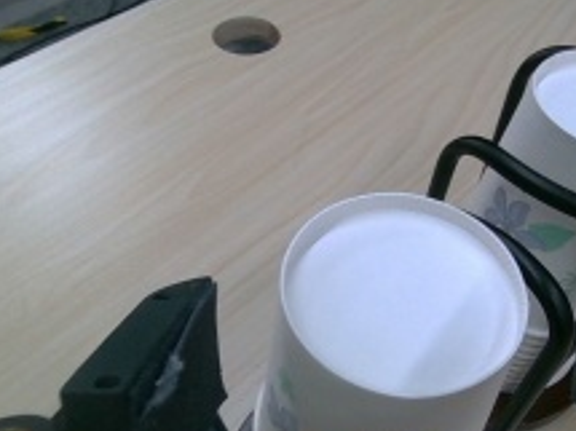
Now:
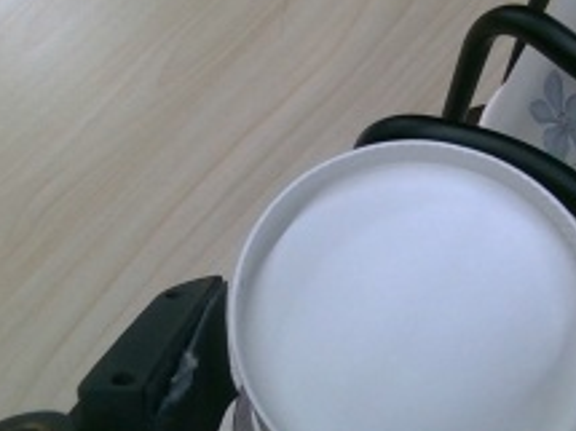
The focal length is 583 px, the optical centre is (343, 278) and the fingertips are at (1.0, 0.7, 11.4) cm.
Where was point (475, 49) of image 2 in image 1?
[445, 164]
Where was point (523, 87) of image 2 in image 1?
[480, 199]
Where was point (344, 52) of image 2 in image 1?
[344, 186]
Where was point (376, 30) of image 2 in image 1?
[371, 174]
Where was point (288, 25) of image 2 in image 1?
[301, 163]
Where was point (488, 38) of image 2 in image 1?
[455, 157]
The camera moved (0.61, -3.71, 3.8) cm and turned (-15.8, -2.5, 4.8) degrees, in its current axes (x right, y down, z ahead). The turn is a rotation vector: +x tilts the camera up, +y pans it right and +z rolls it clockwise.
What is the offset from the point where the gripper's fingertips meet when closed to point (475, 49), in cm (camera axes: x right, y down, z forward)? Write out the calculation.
Match in image 1: (445, 164)
Lens distortion: small
With the camera's turn undone = (445, 164) rotated by (15.8, 2.5, -4.8) degrees = (465, -30)
Parallax in y = -30 − 49 = -79 px
Pixels from centre = -30 − 278 = -308 px
Depth = (focal length × move down − pixels from centre × move ahead) ÷ parallax = (583 × (-3.71) − (-308) × 3.8) ÷ (-79) = (-2162.93 − (-1170.4)) ÷ (-79) = -992.53 ÷ (-79) = 12.6 cm
Right of the camera = (x − centre x) × depth ÷ focal length = (475 − 343) × 12.6 ÷ 583 = 2.9 cm
Down from the camera = (y − centre y) × depth ÷ focal length = (49 − 278) × 12.6 ÷ 583 = -4.9 cm
From the fingertips = (right, down, depth) − fingertips = (2.9, -4.9, 12.6) − (1.0, 0.7, 11.4) = (1.9, -5.6, 1.2) cm
Between the fingers? no
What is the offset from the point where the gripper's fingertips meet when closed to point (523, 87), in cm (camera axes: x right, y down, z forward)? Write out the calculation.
Match in image 1: (480, 199)
Lens distortion: small
With the camera's turn undone = (480, 199) rotated by (15.8, 2.5, -4.8) degrees = (505, 8)
Parallax in y = 8 − 87 = -79 px
Pixels from centre = 8 − 278 = -270 px
Depth = (focal length × move down − pixels from centre × move ahead) ÷ parallax = (583 × (-3.71) − (-270) × 3.8) ÷ (-79) = (-2162.93 − (-1026)) ÷ (-79) = -1136.93 ÷ (-79) = 14.4 cm
Right of the camera = (x − centre x) × depth ÷ focal length = (523 − 343) × 14.4 ÷ 583 = 4.4 cm
Down from the camera = (y − centre y) × depth ÷ focal length = (87 − 278) × 14.4 ÷ 583 = -4.7 cm
From the fingertips = (right, down, depth) − fingertips = (4.4, -4.7, 14.4) − (1.0, 0.7, 11.4) = (3.4, -5.4, 3.0) cm
Between the fingers? no
